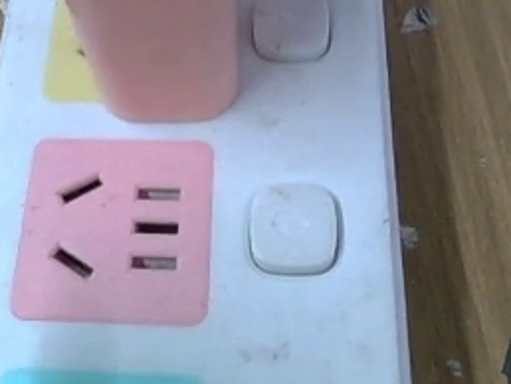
Question: If the camera had to face away from the socket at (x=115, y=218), which way would it rotate, right or left?
Options: right | left
Answer: right

Question: If the robot kept only the left half of the image, would the socket still be visible?
Options: no | yes
Answer: yes

